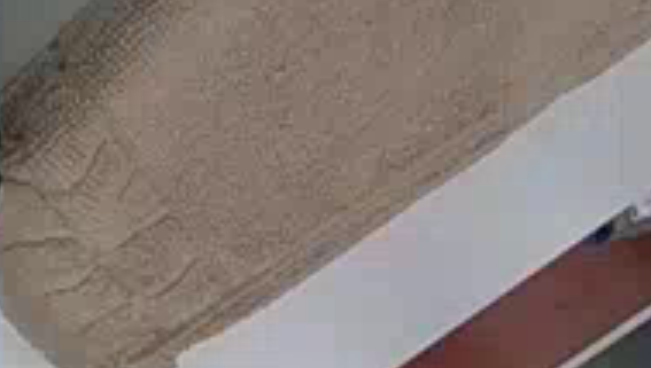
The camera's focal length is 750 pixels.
* **line length the point at (273, 1) to the point at (84, 355) (inches):** 5.7
* **foreground pick, the point at (535, 362) vs the point at (67, 345):** point at (67, 345)
* **the point at (459, 159) depth estimate (inches):** 12.1
* **depth to the point at (273, 1) (inches):** 8.9
* **the point at (36, 256) depth estimate (inches):** 9.4
* **the point at (566, 283) depth (inches):** 97.2
* **measured distance the point at (459, 159) to the point at (36, 256) (inches):** 6.6
